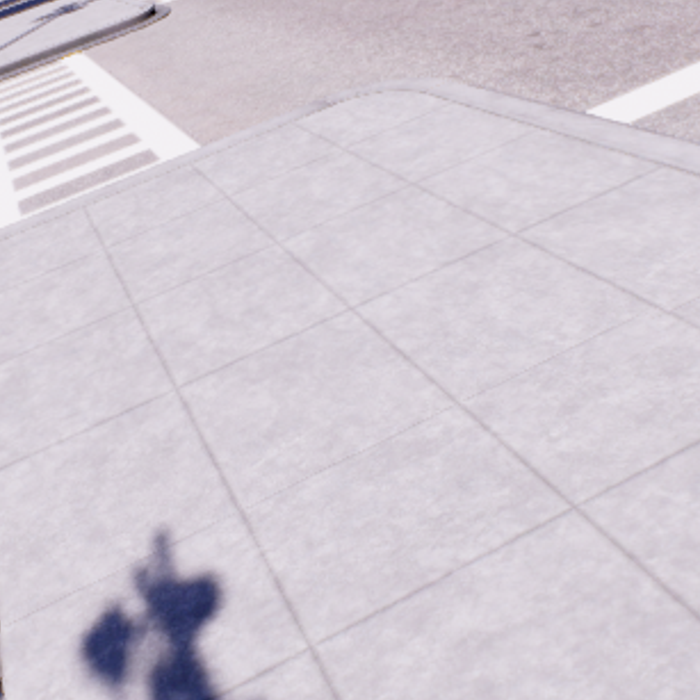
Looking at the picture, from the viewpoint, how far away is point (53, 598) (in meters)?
3.39

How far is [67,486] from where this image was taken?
3.97 m

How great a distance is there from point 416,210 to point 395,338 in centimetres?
161

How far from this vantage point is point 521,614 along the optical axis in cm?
302

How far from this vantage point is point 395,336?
4530 mm

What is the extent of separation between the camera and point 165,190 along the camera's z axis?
7.21m

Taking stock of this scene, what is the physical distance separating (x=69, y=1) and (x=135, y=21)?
918cm

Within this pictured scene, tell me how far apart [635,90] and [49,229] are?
591cm

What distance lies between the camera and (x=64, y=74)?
48.2 feet

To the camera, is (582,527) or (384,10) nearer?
(582,527)

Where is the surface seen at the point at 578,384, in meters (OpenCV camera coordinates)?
(1.09, 0.15, 3.95)

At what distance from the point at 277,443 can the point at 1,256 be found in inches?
173

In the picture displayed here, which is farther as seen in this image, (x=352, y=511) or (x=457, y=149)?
(x=457, y=149)

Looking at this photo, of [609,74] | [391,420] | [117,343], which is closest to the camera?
[391,420]

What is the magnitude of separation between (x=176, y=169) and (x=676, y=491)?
5.90 m

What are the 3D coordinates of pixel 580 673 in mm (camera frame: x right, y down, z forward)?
(750, 1094, 2825)

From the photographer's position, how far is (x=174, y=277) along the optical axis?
5681 millimetres

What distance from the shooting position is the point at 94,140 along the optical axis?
10.1 m

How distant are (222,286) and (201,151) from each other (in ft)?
10.0

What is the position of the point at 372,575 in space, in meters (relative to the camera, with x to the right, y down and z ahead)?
(0.06, 0.93, 3.24)

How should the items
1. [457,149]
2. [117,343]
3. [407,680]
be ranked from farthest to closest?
[457,149]
[117,343]
[407,680]

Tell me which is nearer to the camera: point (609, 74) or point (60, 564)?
point (60, 564)

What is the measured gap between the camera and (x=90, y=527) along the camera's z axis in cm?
370
